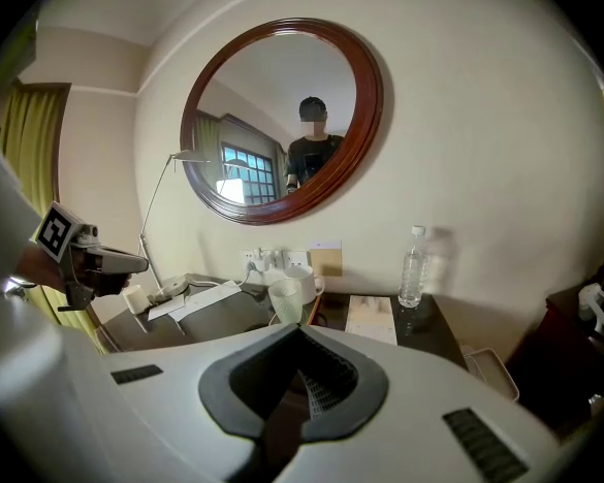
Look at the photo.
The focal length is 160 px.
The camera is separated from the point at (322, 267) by 491 mm.
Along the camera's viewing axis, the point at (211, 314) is 428 mm out.
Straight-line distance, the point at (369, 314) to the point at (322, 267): 199 mm.
